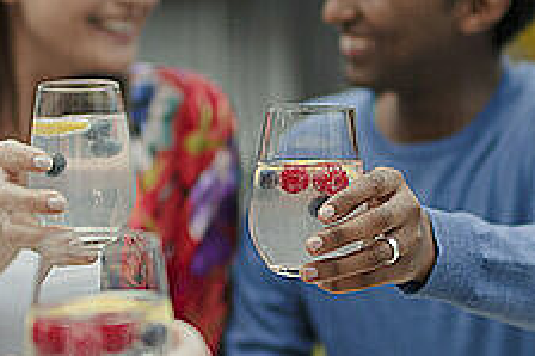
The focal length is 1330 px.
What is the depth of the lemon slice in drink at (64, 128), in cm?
129.2
